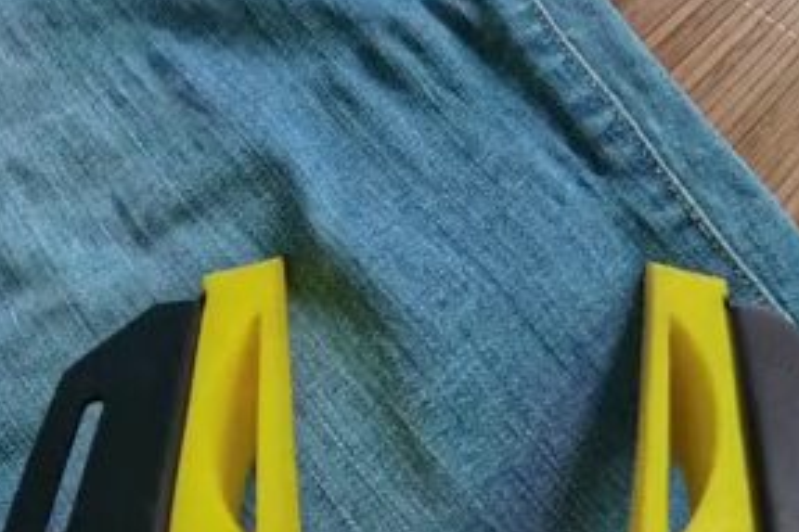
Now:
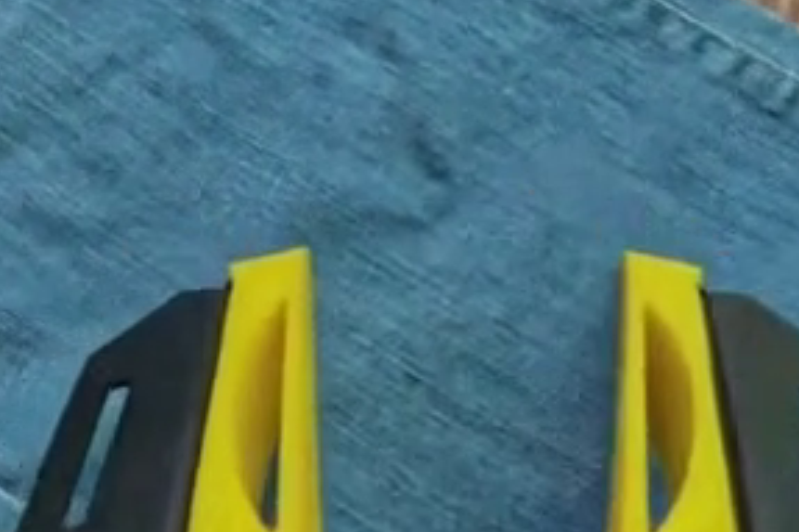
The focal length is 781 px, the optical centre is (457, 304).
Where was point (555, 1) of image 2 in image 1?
out of view
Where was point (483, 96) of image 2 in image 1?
out of view
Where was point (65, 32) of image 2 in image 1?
out of view
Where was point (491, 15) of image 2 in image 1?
out of view
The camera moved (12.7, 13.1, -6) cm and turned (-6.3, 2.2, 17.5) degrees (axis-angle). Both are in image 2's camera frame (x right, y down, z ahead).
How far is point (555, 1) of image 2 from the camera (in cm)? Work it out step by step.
In image 1: out of view, so can't triangulate
Depth by eye ≈ 20.4 cm
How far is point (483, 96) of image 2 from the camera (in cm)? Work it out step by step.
In image 1: out of view, so can't triangulate
Depth by eye ≈ 19.8 cm
